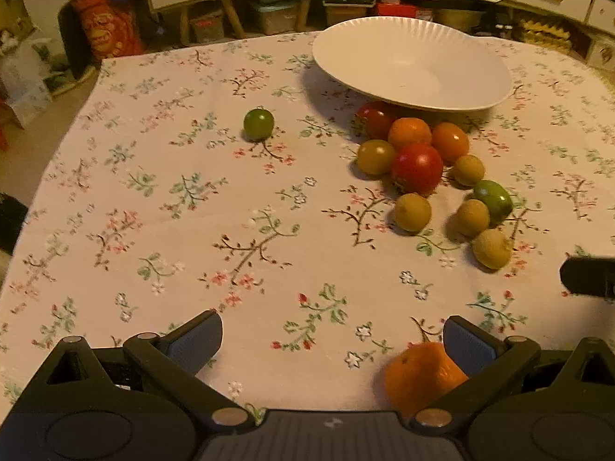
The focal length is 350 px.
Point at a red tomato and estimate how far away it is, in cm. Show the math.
Location: (418, 165)
Opposite edges: (392, 164), (442, 173)
Size in the image = sqrt((442 - 392)^2 + (173 - 164)^2) = 51 px
True size ≈ 3.7 cm
Depth = focal length * true size / size in the image = 350 * 3.7 / 51 = 25.4 cm
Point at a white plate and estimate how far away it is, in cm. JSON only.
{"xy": [411, 62], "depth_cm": 35.9}
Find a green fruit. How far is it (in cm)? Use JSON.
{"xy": [488, 192], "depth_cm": 23.0}
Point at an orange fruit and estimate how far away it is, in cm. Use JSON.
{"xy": [406, 129], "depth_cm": 25.8}
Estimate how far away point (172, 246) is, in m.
0.23
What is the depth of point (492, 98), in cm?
27.9
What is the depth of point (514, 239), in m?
0.23
